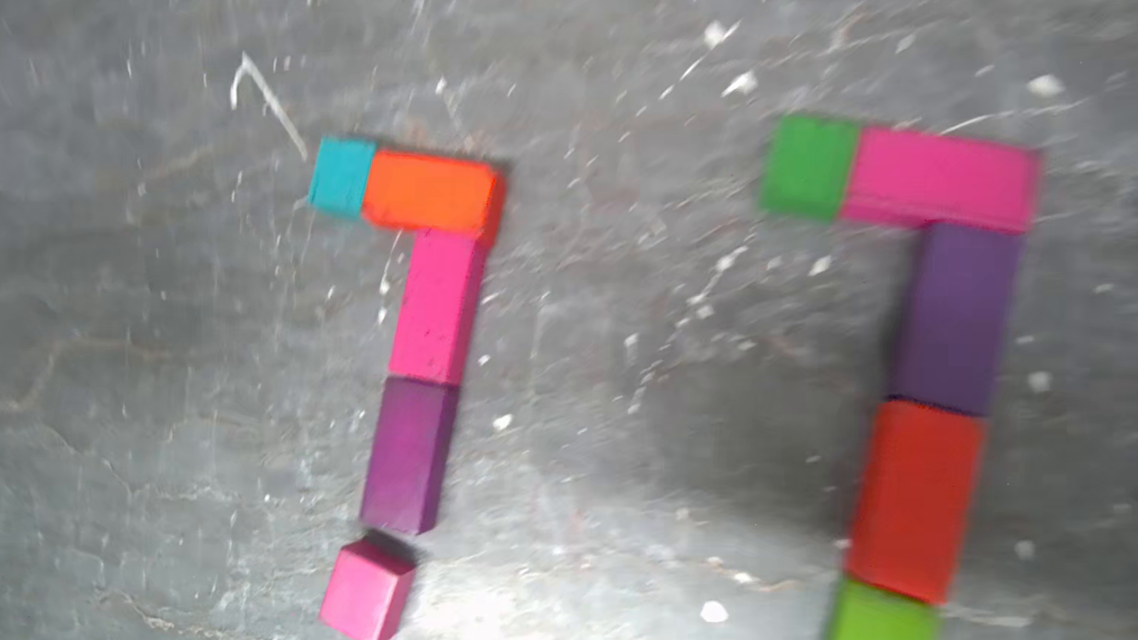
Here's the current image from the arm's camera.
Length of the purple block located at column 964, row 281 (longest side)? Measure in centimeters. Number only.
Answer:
6.0
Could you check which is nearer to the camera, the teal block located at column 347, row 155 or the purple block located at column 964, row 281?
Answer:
purple block
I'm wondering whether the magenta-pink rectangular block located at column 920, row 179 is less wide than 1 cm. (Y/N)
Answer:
N
